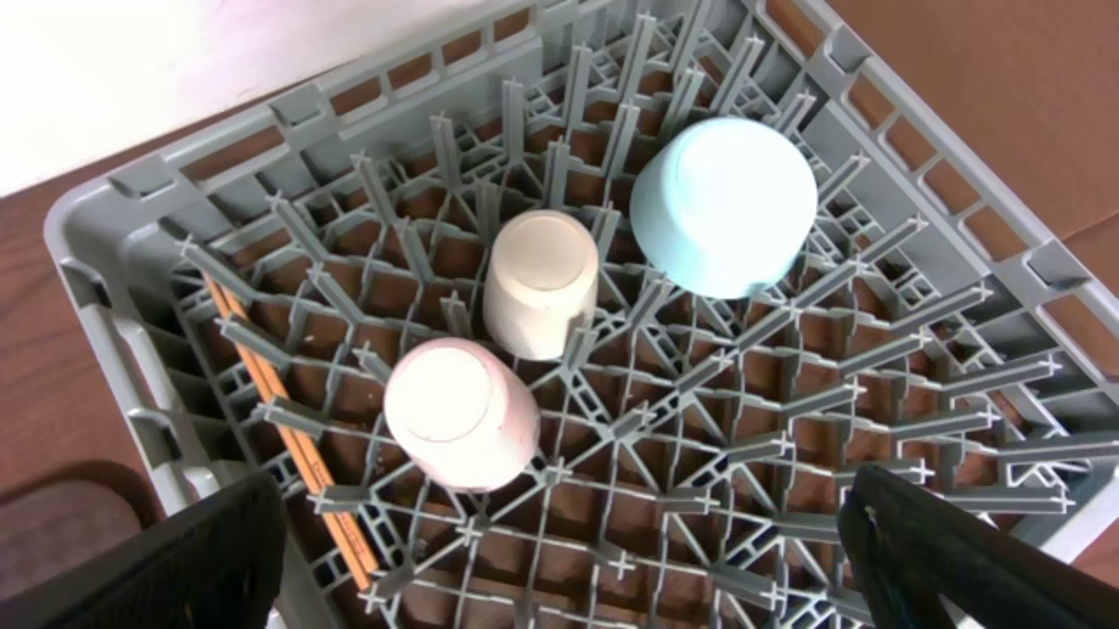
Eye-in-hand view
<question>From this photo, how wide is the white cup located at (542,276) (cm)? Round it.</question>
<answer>6 cm</answer>
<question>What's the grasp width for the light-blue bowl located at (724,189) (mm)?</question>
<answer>104 mm</answer>
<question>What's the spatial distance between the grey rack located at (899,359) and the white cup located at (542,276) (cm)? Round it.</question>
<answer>27 cm</answer>
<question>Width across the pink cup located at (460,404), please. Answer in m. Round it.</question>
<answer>0.06 m</answer>
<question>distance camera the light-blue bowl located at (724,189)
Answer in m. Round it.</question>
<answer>0.34 m</answer>
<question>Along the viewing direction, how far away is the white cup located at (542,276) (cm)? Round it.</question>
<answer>30 cm</answer>
